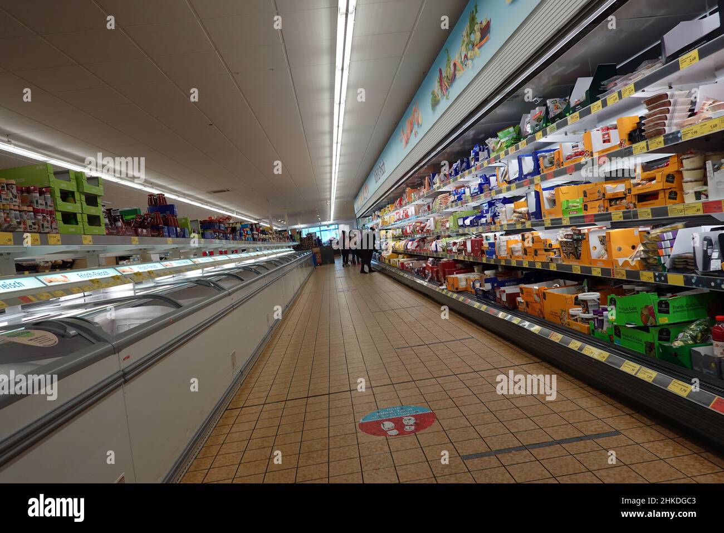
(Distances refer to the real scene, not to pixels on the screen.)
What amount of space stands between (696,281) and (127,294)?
11.1 feet

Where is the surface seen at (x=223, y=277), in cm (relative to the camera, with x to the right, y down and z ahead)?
(-135, 11, 388)

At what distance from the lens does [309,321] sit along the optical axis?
20.0 feet

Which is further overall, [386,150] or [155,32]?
[386,150]

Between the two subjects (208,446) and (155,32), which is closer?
(208,446)

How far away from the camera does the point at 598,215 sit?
8.68 ft

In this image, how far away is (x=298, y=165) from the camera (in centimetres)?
1183

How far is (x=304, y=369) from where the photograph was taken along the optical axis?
376 cm

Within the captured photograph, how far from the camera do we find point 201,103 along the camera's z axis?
20.3 ft

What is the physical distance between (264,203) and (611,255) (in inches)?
710

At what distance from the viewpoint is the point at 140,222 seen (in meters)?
3.83

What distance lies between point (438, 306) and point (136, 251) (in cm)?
425

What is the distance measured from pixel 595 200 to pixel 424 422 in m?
1.87

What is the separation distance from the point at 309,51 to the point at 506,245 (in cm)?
342

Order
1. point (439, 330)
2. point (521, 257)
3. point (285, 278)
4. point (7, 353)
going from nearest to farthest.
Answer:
point (7, 353) → point (521, 257) → point (439, 330) → point (285, 278)

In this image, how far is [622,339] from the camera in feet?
8.09

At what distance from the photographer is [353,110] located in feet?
24.4

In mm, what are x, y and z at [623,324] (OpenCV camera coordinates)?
(1580, 352, 2414)

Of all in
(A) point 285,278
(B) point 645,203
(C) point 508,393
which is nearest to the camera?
(B) point 645,203

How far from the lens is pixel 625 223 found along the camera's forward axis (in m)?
2.96

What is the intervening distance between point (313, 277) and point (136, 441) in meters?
13.3

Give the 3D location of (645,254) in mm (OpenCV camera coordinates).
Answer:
(1596, -67, 2246)

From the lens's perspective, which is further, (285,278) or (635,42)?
(285,278)
